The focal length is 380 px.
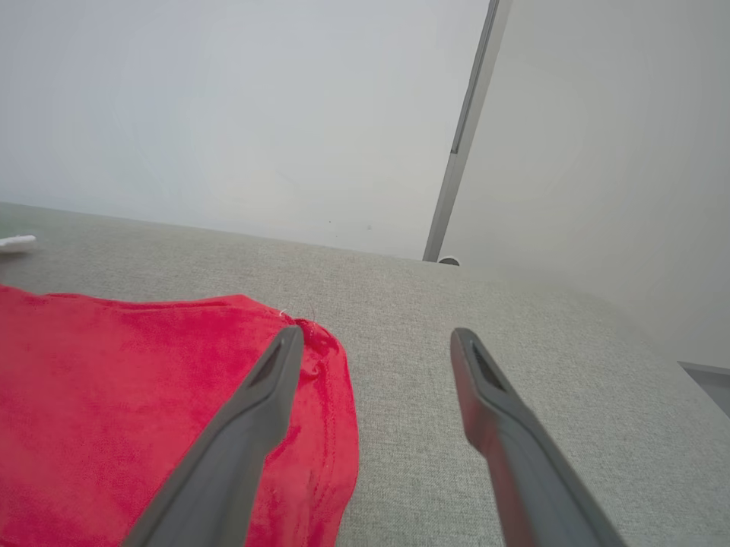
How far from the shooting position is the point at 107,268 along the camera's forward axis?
0.294m

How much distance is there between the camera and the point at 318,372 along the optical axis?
218 mm

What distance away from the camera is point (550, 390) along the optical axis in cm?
25.9

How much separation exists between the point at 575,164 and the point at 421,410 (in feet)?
1.863

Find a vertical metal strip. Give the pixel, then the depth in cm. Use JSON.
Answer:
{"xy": [463, 130], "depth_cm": 58.1}

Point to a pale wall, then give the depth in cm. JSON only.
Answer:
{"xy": [229, 113], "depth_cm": 53.5}

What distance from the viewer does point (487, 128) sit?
1.951 ft

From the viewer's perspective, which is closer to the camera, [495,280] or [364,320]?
[364,320]

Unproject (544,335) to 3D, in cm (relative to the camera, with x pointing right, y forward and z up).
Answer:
(15.8, 32.2, -5.4)

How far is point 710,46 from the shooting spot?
53.5cm

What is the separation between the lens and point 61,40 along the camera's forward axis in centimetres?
49.1

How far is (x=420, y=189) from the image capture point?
0.584 metres

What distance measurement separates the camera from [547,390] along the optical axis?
258mm

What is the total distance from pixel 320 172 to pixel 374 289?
0.299 metres

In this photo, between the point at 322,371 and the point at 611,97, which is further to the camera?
the point at 611,97

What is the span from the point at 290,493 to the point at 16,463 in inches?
4.81

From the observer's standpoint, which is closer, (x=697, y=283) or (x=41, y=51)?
(x=41, y=51)

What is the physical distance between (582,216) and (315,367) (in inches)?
24.38

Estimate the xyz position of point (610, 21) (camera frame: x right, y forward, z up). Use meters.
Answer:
(0.343, 0.527, 0.353)
